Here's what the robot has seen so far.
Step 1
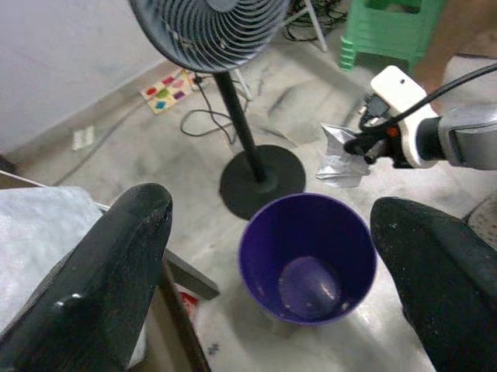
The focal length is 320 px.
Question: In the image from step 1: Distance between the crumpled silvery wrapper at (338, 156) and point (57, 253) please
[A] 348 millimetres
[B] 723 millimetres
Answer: [A] 348 millimetres

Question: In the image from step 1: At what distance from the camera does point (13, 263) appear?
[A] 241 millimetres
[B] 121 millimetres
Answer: [A] 241 millimetres

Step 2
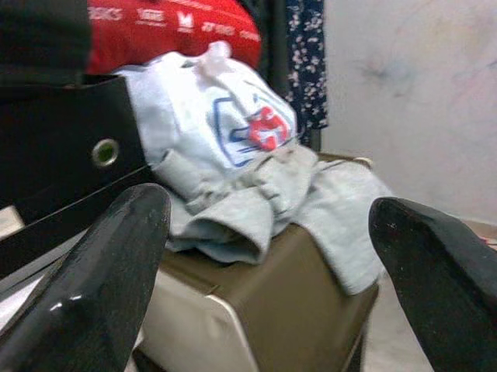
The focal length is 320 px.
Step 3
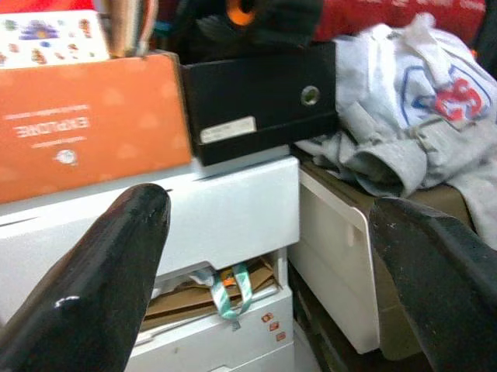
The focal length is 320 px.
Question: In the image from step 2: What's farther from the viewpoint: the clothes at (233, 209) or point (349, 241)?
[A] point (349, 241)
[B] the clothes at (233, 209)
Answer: [A] point (349, 241)

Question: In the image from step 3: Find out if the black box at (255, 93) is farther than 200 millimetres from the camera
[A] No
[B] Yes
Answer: [B] Yes

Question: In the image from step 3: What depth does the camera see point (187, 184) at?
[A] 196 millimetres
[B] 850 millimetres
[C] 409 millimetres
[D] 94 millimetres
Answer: [C] 409 millimetres

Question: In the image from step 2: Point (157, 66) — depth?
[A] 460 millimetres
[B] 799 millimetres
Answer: [A] 460 millimetres

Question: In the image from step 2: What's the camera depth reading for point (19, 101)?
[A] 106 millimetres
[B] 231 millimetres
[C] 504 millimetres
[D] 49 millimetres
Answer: [B] 231 millimetres

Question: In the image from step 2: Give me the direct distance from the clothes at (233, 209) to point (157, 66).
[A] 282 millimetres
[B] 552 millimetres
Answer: [A] 282 millimetres

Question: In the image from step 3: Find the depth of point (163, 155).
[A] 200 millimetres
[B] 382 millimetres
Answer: [B] 382 millimetres

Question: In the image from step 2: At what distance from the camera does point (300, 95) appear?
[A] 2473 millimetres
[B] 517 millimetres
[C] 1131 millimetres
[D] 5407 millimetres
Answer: [C] 1131 millimetres

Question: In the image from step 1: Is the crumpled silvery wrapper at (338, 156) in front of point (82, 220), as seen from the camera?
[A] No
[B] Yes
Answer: [A] No

